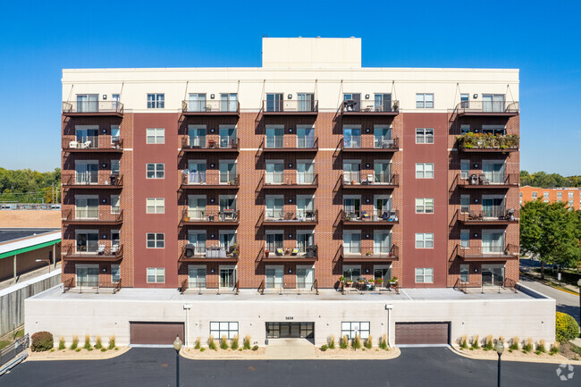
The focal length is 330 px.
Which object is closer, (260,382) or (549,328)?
(260,382)

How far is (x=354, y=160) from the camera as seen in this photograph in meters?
30.5

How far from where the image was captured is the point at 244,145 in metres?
30.3

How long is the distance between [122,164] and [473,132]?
32.4 metres

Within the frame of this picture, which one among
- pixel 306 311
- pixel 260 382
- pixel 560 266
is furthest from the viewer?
pixel 560 266

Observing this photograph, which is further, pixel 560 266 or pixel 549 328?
pixel 560 266

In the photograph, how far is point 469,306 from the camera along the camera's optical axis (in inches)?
1056

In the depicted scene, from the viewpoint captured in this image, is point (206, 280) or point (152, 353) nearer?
point (152, 353)

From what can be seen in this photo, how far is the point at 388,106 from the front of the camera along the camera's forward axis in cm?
3022

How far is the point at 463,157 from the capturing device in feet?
101

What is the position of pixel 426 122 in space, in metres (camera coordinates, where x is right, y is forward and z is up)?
(12.45, 30.52, 6.45)

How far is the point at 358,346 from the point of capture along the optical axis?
2617 centimetres

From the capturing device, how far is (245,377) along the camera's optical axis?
22469 mm

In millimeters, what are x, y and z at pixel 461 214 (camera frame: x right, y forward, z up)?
(15633, 30516, -1959)

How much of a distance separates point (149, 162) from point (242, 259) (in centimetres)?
1228

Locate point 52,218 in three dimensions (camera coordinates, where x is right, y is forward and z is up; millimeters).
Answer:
(-43310, 60750, -4550)

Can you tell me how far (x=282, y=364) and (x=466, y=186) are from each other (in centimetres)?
2158

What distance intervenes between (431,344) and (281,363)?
40.6 feet

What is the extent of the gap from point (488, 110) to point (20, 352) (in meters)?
43.1

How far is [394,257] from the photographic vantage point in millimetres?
29578

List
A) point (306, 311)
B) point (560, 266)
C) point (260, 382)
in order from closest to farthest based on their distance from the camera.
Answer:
point (260, 382) < point (306, 311) < point (560, 266)

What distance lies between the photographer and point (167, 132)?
30406 millimetres

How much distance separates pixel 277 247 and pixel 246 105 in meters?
13.3
